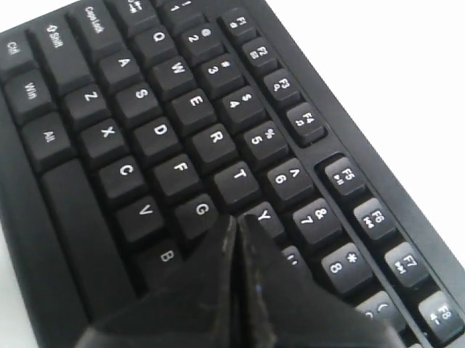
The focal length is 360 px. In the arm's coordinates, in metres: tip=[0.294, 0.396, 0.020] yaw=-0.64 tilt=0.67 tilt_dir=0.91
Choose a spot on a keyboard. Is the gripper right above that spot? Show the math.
Keyboard: pixel (156, 138)
Where the gripper would land: (235, 261)
Offset right in the picture ≈ -0.031 m
Offset up in the picture ≈ 0.047 m
Picture right, in the arm's axes = (cos(yaw), sin(yaw)) = (cos(-0.64), sin(-0.64)) = (0.802, -0.597)
Picture up, in the arm's axes = (-sin(yaw), cos(yaw)) = (0.597, 0.802)
Move = offset right * picture right + offset up * picture up = -0.031 * (0.802, -0.597) + 0.047 * (0.597, 0.802) = (0.003, 0.056) m
New position = tip + move = (0.294, 0.396) + (0.003, 0.056) = (0.297, 0.452) m
Length of the move = sqrt(0.003^2 + 0.056^2) = 0.056 m
Lined up (within 0.02 m)? 0.056 >= 0.02, so no
